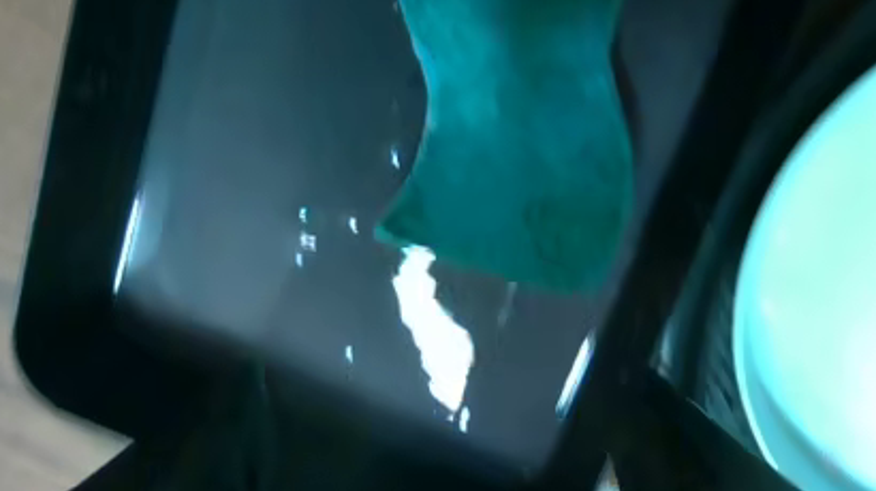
what sideways move puts the gripper in line with the sponge? Answer in cm. A rough figure will do. Number only. Count left as positive.
-2
Tool tip moves 6.2 centimetres along its heading. Still short of the sponge afterwards?
Yes.
